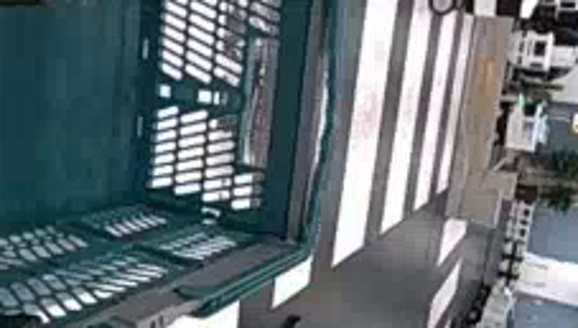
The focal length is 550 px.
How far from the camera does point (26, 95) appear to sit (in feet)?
1.047

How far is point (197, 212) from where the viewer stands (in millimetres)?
399

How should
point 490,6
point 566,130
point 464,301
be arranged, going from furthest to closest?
point 566,130 > point 464,301 > point 490,6

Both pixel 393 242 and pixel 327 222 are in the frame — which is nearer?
pixel 327 222

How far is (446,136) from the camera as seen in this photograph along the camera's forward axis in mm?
5659

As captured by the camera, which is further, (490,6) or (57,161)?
(490,6)

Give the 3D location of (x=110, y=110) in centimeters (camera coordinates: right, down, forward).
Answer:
(-12.6, -3.8, 38.2)

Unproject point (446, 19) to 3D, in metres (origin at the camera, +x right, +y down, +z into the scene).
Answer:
(1.324, -1.230, 4.750)

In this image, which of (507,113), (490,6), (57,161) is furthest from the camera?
(507,113)

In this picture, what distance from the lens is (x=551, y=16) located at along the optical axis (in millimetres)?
8256

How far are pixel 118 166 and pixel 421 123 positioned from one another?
172.82 inches

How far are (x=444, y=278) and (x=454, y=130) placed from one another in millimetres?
2285

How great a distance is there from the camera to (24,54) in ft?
1.028

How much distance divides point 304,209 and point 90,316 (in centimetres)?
17.0

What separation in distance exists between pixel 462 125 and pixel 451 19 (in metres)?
1.689

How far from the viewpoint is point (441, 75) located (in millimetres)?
5000

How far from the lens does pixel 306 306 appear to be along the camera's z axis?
300.9 cm

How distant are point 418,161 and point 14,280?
4.678m

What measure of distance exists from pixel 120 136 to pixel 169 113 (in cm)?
3.9

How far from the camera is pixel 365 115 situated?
10.850 ft

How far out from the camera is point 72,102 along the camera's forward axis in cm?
35.1

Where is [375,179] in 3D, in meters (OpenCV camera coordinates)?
(0.565, 0.101, 3.717)

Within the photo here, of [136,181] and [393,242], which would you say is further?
[393,242]
